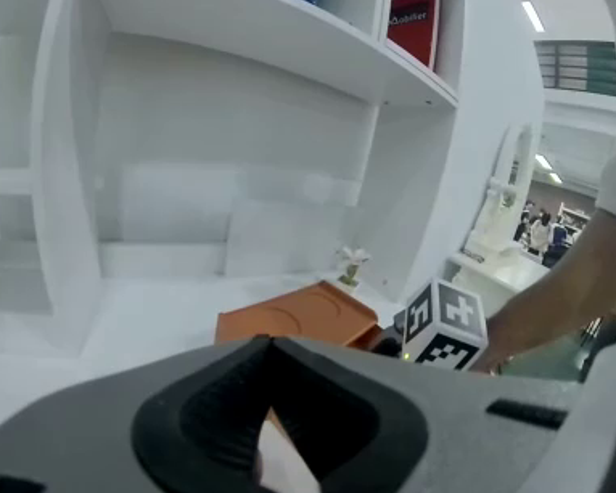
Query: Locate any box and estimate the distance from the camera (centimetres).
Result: [296, 326], 37.3 centimetres
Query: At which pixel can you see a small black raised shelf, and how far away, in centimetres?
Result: Not in view
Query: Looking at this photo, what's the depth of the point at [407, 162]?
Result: 60.3 centimetres
